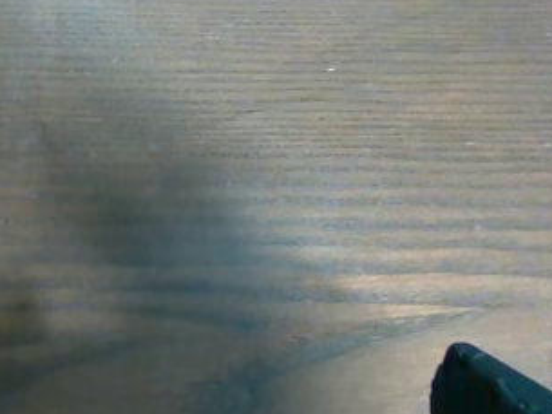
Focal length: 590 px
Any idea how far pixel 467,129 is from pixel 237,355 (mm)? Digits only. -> 125
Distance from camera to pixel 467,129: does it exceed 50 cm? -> no
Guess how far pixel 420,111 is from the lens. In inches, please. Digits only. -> 9.3
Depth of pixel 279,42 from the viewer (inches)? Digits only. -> 9.3
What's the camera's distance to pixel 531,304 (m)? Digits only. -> 0.212
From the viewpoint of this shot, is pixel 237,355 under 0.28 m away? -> yes
